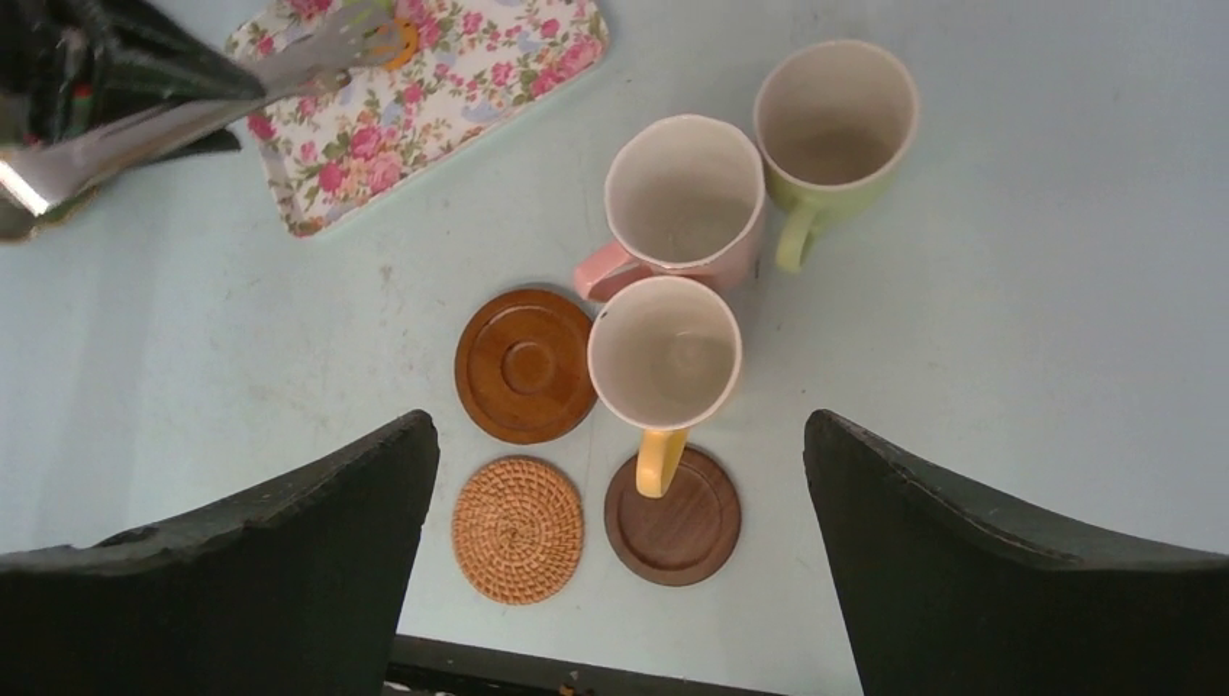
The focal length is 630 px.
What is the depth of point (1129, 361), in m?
0.36
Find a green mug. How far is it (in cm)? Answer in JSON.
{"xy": [836, 118], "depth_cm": 35.6}
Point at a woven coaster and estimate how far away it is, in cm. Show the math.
Position in the image: (519, 529)
Opposite edges: (518, 456), (518, 603)
Size in pixels = 603 - 456 = 147 px
Physical size ~ 10.0 cm
Depth = focal length * physical size / size in pixels = 630 * 10.0 / 147 = 42.9 cm
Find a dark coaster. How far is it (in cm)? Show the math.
Position in the image: (673, 515)
Opposite edges: (606, 530), (740, 507)
Size in pixels = sqrt((740 - 606)**2 + (530 - 507)**2) = 136 px
Physical size ~ 8.9 cm
Depth = focal length * physical size / size in pixels = 630 * 8.9 / 136 = 41.2 cm
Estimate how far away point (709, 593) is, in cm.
39.9
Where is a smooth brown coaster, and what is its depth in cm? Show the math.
Position in the image: (525, 367)
Opposite edges: (517, 290), (529, 442)
Size in pixels = sqrt((529 - 517)**2 + (442 - 290)**2) = 152 px
Physical size ~ 10.7 cm
Depth = focal length * physical size / size in pixels = 630 * 10.7 / 152 = 44.3 cm
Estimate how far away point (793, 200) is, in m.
0.33
